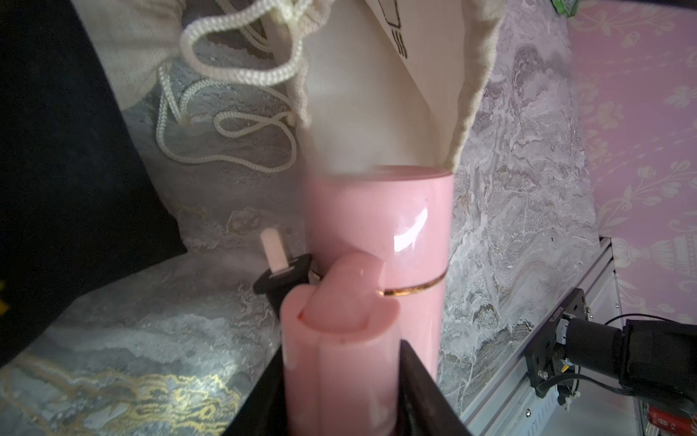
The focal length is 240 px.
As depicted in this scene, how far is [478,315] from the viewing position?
287 millimetres

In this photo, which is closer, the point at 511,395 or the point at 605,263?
the point at 511,395

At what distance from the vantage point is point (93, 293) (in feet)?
0.409

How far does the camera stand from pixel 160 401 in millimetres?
136

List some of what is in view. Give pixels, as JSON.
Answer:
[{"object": "thin gold ring", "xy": [411, 292]}, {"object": "braided white drawstring", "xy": [233, 71]}]

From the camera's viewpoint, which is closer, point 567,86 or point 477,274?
point 477,274

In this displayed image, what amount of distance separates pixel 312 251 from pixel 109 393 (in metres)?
0.134

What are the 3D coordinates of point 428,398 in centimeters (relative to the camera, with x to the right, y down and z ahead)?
(2.2, 4.6, 6.5)

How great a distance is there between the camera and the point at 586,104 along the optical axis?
1.706 ft

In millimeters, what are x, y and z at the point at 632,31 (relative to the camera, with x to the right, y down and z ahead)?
(526, -314, 448)

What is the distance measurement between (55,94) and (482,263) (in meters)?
0.349

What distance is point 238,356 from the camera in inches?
6.20

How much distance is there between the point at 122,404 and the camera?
0.129 metres

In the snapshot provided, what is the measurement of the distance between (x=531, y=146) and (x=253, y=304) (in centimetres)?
43.1

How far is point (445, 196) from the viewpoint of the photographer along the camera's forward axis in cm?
8.8

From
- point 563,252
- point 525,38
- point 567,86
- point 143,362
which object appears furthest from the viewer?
point 567,86

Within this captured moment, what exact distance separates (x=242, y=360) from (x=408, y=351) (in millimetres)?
124

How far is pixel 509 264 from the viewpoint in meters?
0.327
